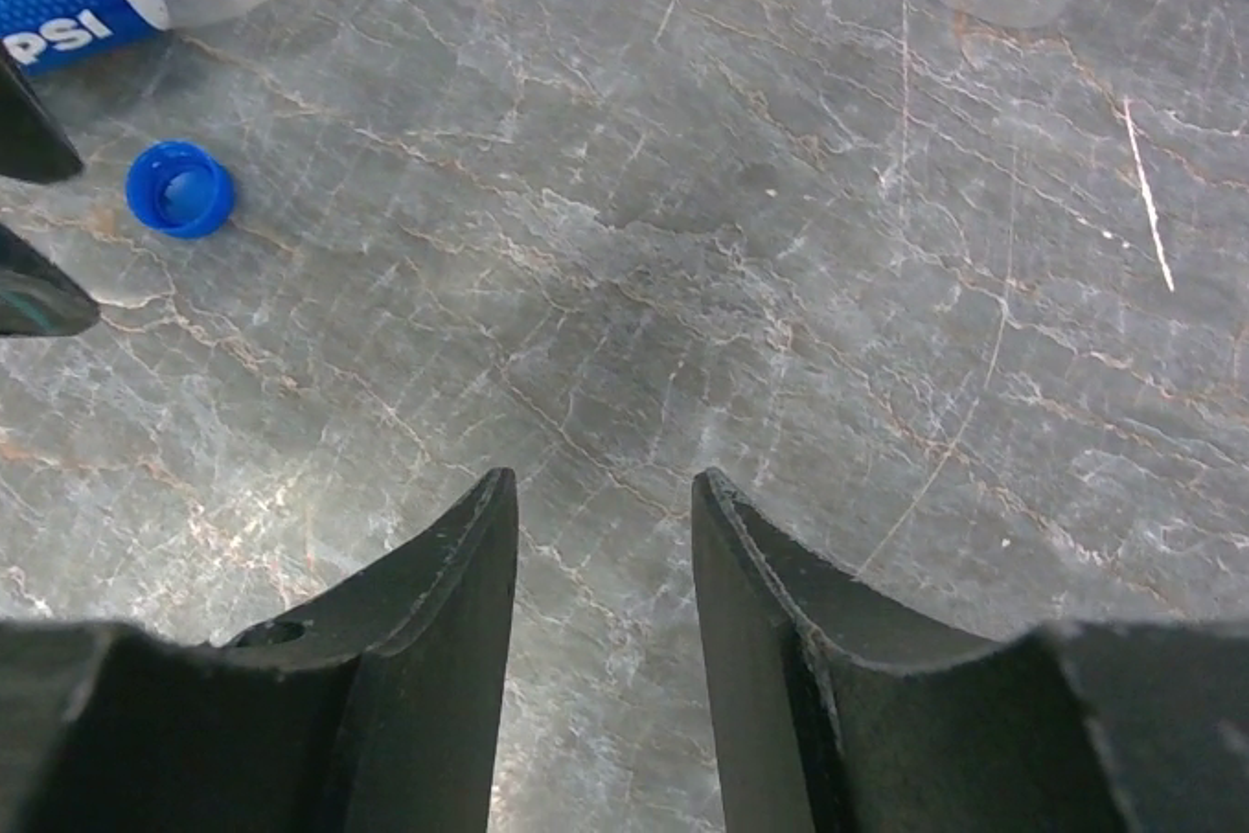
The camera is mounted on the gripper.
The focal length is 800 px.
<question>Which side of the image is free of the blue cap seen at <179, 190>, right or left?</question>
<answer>right</answer>
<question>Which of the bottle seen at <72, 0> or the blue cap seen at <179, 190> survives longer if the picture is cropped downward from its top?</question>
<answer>the blue cap</answer>
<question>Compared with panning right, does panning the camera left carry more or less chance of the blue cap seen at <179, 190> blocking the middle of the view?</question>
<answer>more</answer>
